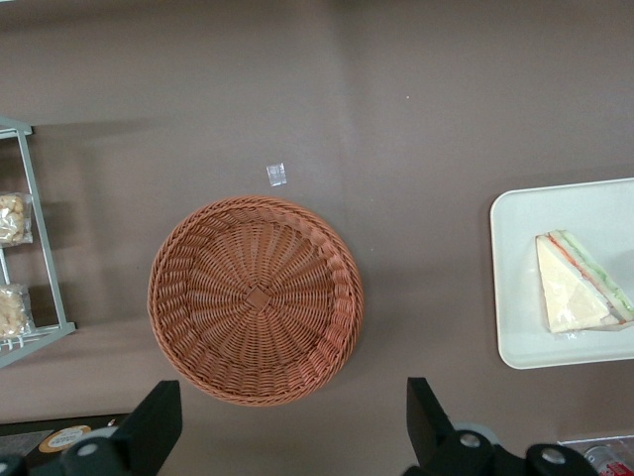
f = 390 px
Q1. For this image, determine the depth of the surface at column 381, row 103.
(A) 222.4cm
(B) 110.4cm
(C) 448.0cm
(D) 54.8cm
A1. (D) 54.8cm

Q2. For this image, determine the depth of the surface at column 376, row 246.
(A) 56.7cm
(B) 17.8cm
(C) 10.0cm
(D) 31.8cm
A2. (A) 56.7cm

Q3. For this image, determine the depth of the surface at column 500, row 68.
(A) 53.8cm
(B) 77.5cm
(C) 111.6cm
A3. (A) 53.8cm

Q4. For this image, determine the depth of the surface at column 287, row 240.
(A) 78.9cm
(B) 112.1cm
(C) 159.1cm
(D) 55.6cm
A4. (D) 55.6cm

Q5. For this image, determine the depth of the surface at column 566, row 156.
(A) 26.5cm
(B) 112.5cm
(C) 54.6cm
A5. (C) 54.6cm

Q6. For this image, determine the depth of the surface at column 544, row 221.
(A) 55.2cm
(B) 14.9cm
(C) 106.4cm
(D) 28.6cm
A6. (A) 55.2cm

